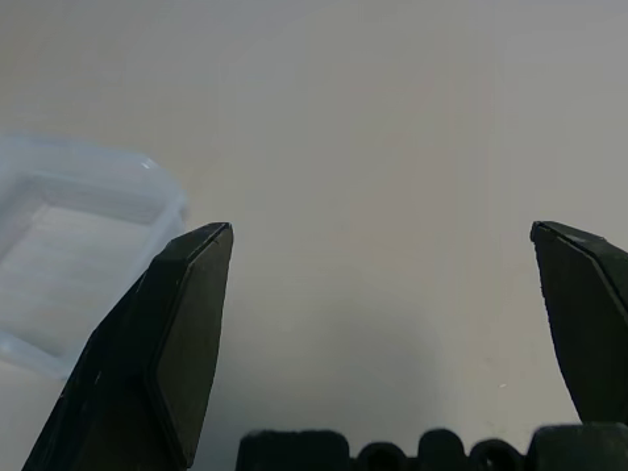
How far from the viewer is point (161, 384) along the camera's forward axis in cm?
8.0

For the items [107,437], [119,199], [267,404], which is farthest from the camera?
[119,199]

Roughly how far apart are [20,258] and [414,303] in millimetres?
204

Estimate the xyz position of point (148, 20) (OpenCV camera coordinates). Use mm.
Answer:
(-141, -184, 441)

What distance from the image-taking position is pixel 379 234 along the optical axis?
253 mm

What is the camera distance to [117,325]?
86 millimetres

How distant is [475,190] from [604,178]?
0.07 meters

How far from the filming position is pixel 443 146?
0.937 ft

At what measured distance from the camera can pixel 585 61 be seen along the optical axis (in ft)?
1.04

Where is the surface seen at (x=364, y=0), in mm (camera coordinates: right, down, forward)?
(40, -189, 407)

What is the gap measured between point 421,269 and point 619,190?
109 millimetres

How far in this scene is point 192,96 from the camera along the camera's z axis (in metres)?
0.35

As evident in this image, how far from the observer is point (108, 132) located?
343 mm

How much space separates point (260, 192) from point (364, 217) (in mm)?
61

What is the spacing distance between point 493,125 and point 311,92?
118mm

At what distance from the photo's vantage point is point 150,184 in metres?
0.29

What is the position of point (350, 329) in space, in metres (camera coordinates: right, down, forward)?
(0.016, 0.040, 0.224)

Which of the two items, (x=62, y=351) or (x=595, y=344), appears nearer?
(x=595, y=344)

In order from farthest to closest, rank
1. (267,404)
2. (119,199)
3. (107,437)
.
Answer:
(119,199) > (267,404) > (107,437)

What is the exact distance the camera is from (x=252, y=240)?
0.867 ft

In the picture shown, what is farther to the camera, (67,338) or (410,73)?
(410,73)

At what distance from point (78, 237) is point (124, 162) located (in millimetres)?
49

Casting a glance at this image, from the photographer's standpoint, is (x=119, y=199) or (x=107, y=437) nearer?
(x=107, y=437)
